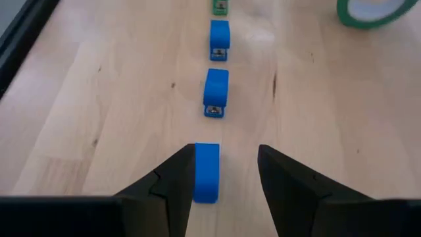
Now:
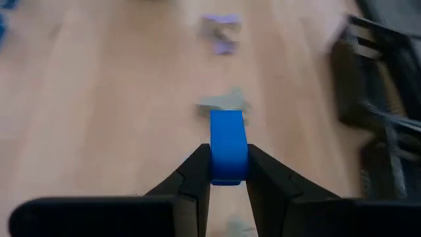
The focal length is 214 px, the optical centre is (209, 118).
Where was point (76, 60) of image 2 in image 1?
[311, 124]
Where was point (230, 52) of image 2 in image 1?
out of view
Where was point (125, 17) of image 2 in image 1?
[347, 59]
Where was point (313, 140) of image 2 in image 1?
out of view
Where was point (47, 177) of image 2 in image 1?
out of view
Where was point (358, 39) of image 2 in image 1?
out of view
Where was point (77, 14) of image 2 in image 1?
[292, 59]
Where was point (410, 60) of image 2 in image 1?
out of view
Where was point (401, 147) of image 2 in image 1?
out of view
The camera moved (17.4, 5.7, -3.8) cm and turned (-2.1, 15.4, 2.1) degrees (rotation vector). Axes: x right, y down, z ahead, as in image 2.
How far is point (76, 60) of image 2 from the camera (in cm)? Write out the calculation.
Same point in image 1: (311, 124)
Lens distortion: small
Corrected for the turn = (311, 124) rotated by (2.1, -15.4, -2.1) degrees = (247, 114)
Parallax in x = 247 - 76 = 171 px
Pixels from centre = 247 - 209 = 38 px
Depth = (focal length · move right - pixels from centre · move ahead) / parallax = (214 · 17.4 - 38 · (-3.8)) / 171 = (3723.6 - (-144.4)) / 171 = 3868 / 171 = 22.6 cm
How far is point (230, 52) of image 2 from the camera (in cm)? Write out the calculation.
Same point in image 1: out of view, so can't triangulate
Depth by eye ≈ 27.9 cm
